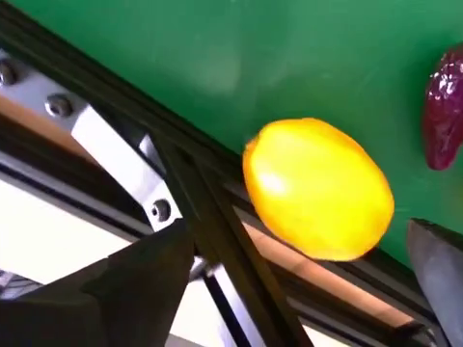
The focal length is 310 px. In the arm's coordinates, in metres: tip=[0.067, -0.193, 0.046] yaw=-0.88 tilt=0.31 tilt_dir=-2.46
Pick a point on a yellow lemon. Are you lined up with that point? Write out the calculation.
Yellow lemon: at (318, 187)
Going straight down, the gripper lands at: (300, 207)
Error right in the picture ~ 0.007 m
Error up in the picture ~ 0.007 m
Picture right, in the arm's axes = (cos(yaw), sin(yaw)) = (cos(-0.88), sin(-0.88)) = (0.637, -0.771)
Picture up, in the arm's axes = (-sin(yaw), cos(yaw)) = (0.771, 0.637)
Move = error right * picture right + error up * picture up = 0.007 * (0.637, -0.771) + 0.007 * (0.771, 0.637) = (0.010, -0.001) m
Goal = tip + move = (0.067, -0.193) + (0.010, -0.001) = (0.077, -0.194) m
Length of the move = sqrt(0.010**2 + (-0.001)**2) = 0.010 m
Lined up (within 0.02 m)? 0.010 < 0.02, so yes
